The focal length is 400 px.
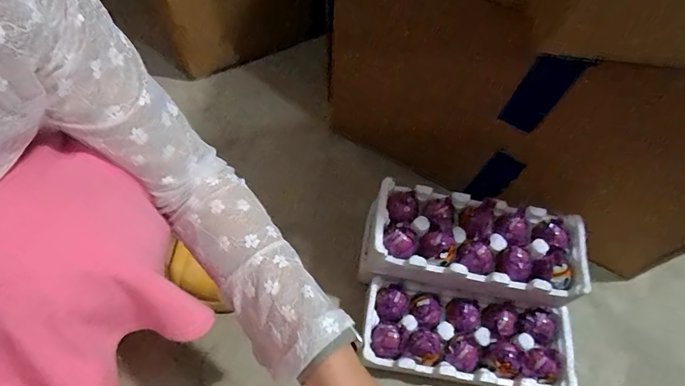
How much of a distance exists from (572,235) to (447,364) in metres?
0.250

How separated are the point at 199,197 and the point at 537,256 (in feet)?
1.463

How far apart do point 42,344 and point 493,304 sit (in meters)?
0.540

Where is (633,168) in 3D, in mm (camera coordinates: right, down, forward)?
(391, -33, 543)

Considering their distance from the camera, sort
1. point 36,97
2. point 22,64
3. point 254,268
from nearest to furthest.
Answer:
point 22,64 < point 36,97 < point 254,268

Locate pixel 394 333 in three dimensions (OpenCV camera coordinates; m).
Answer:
(0.072, 0.193, 0.555)

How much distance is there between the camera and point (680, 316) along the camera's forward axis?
0.655 metres

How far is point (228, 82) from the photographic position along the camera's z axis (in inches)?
33.91

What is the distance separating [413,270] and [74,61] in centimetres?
43.9

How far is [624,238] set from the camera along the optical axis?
0.626 m

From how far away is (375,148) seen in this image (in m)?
0.778

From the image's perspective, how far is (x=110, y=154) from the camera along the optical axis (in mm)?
294

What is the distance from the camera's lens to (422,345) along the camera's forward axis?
0.548 m

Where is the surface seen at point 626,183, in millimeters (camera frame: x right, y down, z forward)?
(397, -13, 565)

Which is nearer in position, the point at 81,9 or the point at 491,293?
the point at 81,9

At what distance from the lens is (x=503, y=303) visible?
0.589 metres

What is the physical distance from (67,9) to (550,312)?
635mm

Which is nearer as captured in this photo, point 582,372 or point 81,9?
point 81,9

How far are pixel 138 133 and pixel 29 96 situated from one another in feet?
0.237

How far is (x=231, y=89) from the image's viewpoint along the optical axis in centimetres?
86.2

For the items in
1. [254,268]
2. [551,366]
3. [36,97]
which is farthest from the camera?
[551,366]

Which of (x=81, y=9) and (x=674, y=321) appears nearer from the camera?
(x=81, y=9)

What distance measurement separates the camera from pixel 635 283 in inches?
26.34
